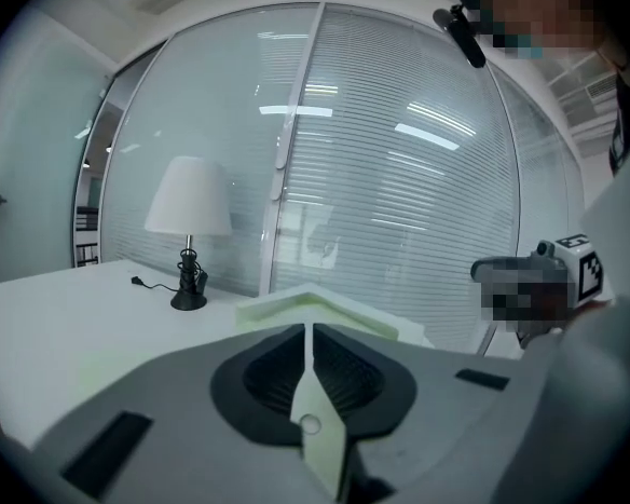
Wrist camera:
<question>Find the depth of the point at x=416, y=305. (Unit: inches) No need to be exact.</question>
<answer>Close to 18 in.</answer>
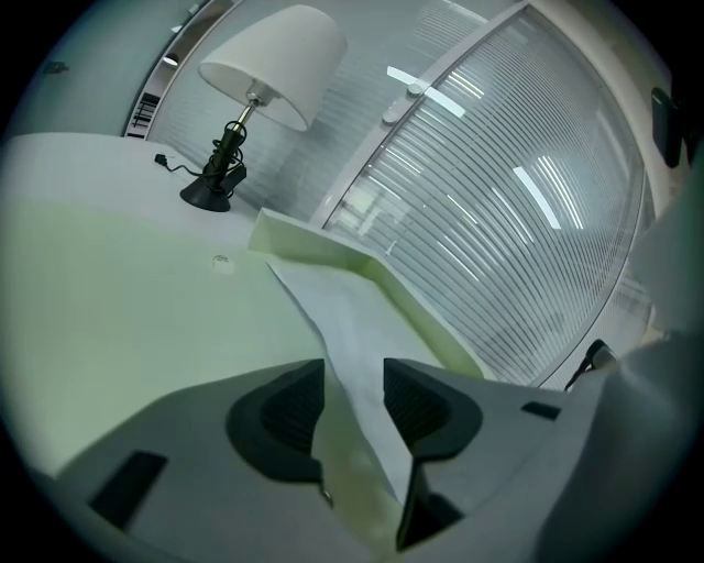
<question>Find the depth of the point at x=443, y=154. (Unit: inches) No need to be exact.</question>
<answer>Close to 10 in.</answer>
